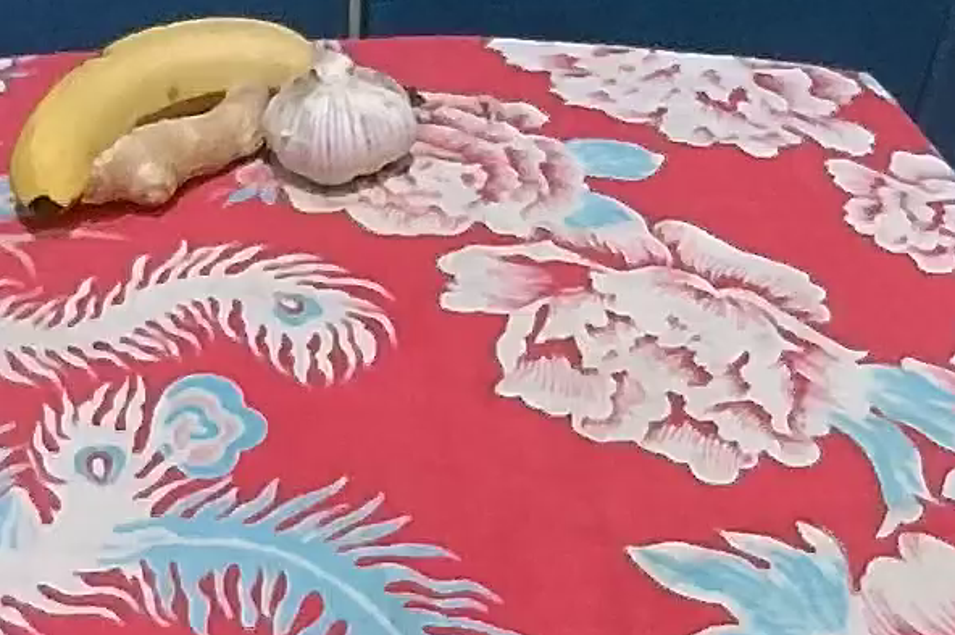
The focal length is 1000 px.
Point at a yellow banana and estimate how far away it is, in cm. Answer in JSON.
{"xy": [137, 81], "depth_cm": 35.7}
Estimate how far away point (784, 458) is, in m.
0.275
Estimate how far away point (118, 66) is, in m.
0.353
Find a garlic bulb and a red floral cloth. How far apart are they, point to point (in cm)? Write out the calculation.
Garlic bulb: pixel (339, 121), depth ≈ 33.6 cm
Red floral cloth: pixel (623, 614), depth ≈ 23.5 cm
Offset in the image plane ≈ 17.1 cm
Depth offset = 33.6 − 23.5 = 10.1 cm
Distance = √(offset in the image plane² + depth offset²) = √(17.1² + 10.1²) = 19.9 cm
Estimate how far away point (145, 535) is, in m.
0.243
